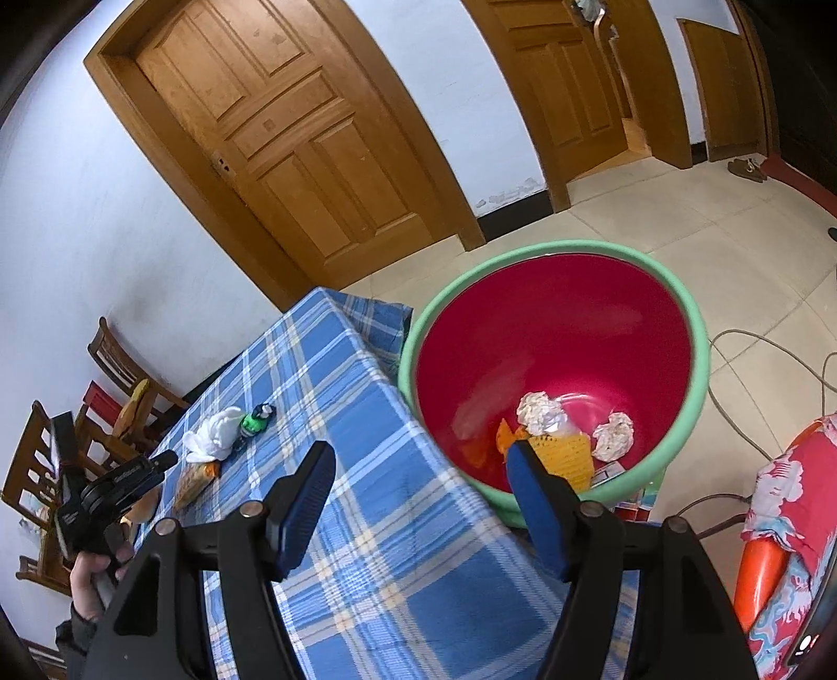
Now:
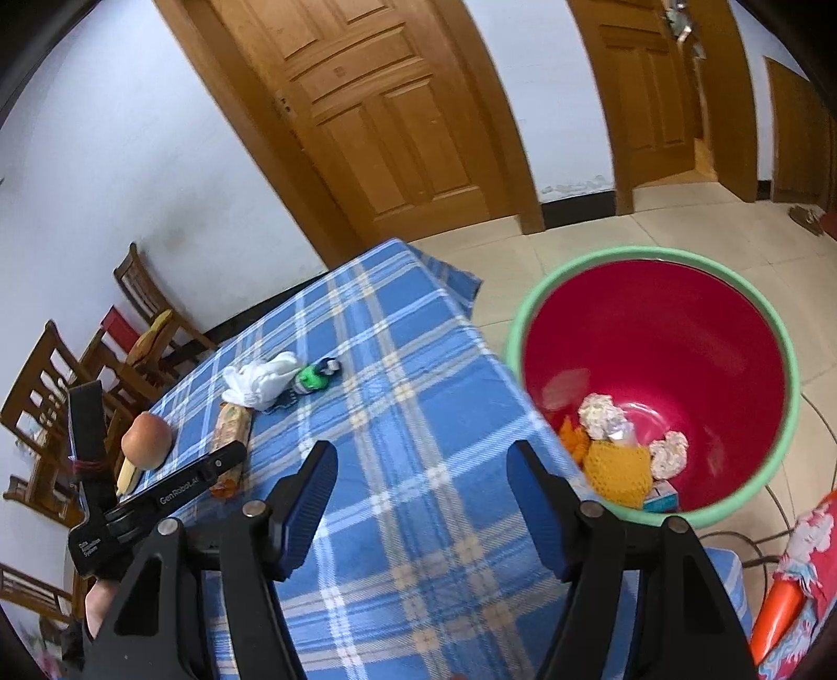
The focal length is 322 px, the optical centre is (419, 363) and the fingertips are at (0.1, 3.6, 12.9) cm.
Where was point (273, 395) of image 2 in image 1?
[228, 442]
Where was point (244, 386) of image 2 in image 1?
[203, 442]
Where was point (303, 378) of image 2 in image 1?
[245, 423]
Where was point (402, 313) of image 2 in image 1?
[318, 355]
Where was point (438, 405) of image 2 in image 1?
[341, 428]
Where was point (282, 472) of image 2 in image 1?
[239, 501]
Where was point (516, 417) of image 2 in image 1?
[397, 428]
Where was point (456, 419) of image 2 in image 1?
[354, 438]
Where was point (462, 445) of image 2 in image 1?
[358, 458]
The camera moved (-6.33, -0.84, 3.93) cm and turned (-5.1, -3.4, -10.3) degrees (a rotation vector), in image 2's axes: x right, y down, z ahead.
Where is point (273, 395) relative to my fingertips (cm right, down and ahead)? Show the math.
In image 1: (228, 442)
Lens distortion: too large to triangulate
Depth ≈ 23.4 cm
Right of the camera ≈ -11.5 cm
Down from the camera ≈ 2.5 cm
Offset = (right, down, depth) - fingertips = (-11.5, 2.5, 23.4) - (0.1, 3.6, 12.9) = (-11.6, -1.1, 10.5) cm
If I closed now, would that point be between the fingertips? no
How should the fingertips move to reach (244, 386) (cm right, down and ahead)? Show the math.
In image 1: (203, 442)
Lens distortion: too large to triangulate
Depth ≈ 24.0 cm
Right of the camera ≈ -14.7 cm
Down from the camera ≈ 1.9 cm
Offset = (right, down, depth) - fingertips = (-14.7, 1.9, 24.0) - (0.1, 3.6, 12.9) = (-14.8, -1.7, 11.1) cm
If I closed now, would that point be between the fingertips? no
